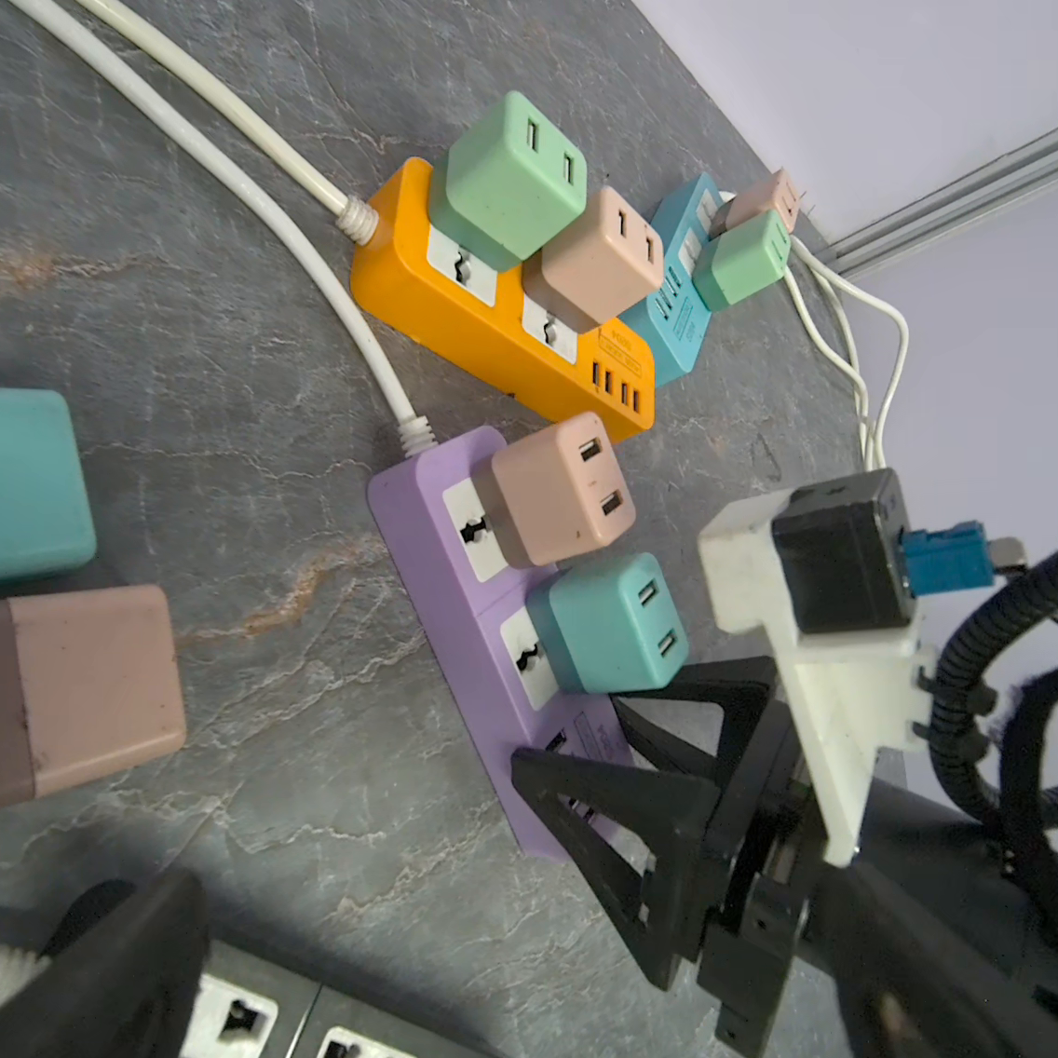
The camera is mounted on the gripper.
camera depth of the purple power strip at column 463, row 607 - 221 mm
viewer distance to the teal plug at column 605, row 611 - 212 mm
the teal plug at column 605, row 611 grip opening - 48 mm
